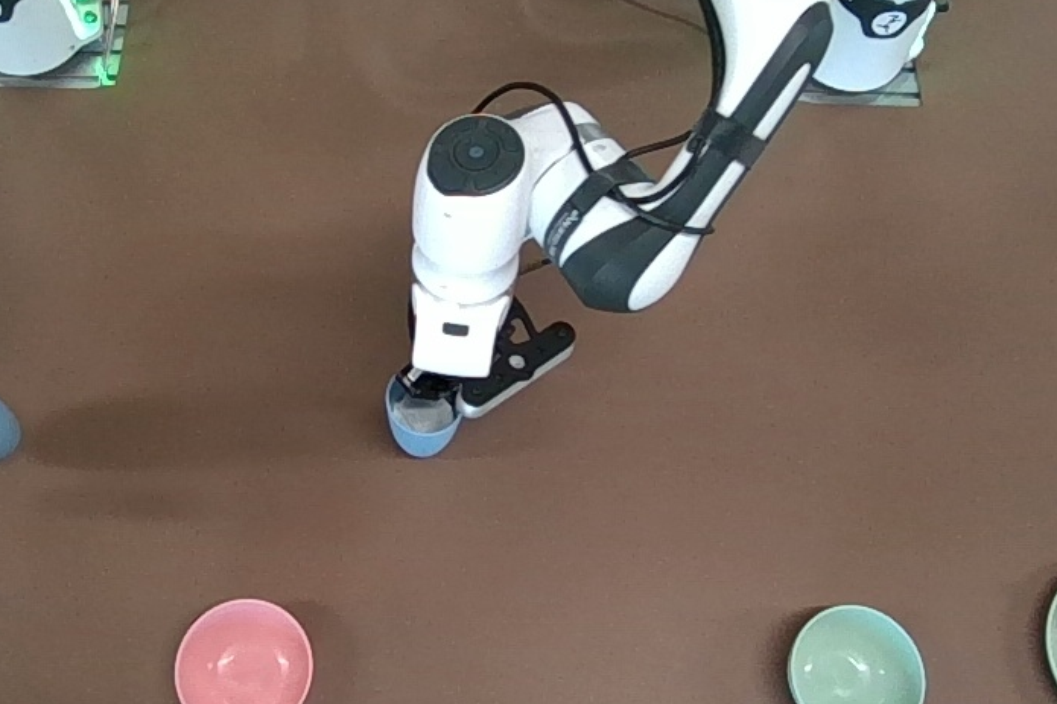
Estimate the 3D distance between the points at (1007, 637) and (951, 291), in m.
0.398
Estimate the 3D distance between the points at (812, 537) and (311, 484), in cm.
54.5
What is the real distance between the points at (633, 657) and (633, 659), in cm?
0.2
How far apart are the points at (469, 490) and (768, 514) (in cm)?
32.5
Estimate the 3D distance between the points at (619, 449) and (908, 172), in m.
0.514
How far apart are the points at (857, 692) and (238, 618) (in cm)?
63.7
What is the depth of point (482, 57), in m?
1.249
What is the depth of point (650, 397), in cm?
111.8
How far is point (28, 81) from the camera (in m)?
1.251
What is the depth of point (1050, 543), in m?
1.065
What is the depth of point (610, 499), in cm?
108.1
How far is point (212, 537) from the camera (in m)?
1.067
